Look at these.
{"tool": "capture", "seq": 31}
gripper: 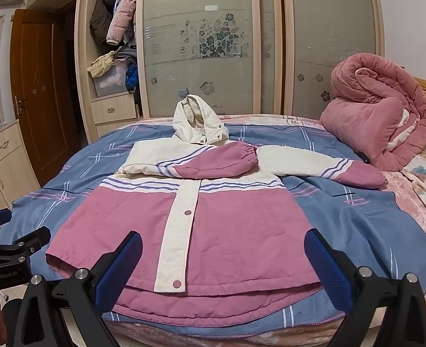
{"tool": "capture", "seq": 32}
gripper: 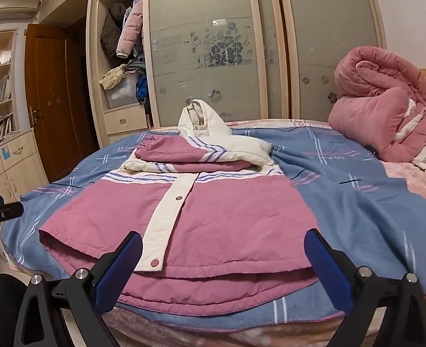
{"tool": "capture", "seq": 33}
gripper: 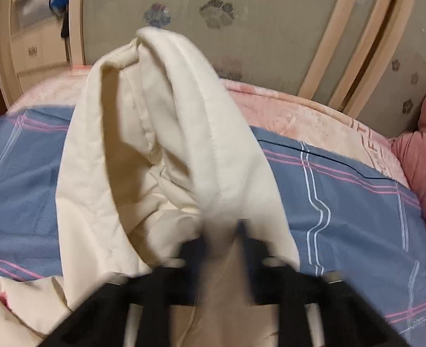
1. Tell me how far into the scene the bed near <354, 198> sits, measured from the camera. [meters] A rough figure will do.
about 0.29 metres
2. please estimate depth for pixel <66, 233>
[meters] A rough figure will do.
about 0.12 metres
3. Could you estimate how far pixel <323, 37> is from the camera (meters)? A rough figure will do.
about 0.41 metres
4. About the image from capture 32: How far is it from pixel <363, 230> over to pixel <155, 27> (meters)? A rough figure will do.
about 1.57 metres
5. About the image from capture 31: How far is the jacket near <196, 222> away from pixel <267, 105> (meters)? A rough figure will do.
about 1.12 metres
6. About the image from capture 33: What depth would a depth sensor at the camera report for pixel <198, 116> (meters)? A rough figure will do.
about 0.11 metres
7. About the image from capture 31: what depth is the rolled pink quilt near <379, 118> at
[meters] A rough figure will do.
about 0.58 metres
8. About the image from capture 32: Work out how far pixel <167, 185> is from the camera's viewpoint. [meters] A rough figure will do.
about 0.48 metres
